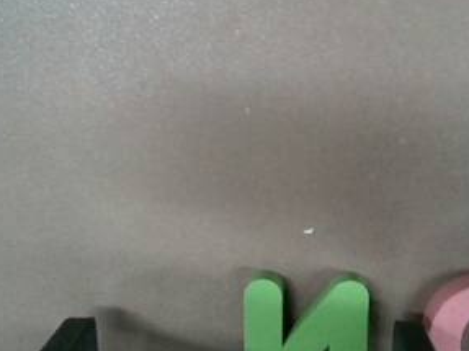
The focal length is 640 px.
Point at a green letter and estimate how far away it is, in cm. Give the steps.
Pixel: (334, 325)
Edge pixels: (245, 339), (367, 341)
Size in the image = sqrt((367 - 245)^2 + (341 - 339)^2) = 122 px
Actual size ≈ 2.9 cm
Depth = focal length * actual size / size in the image = 640 * 2.9 / 122 = 15.2 cm
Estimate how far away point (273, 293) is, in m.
0.152
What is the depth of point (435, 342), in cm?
15.1
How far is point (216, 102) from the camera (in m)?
0.155
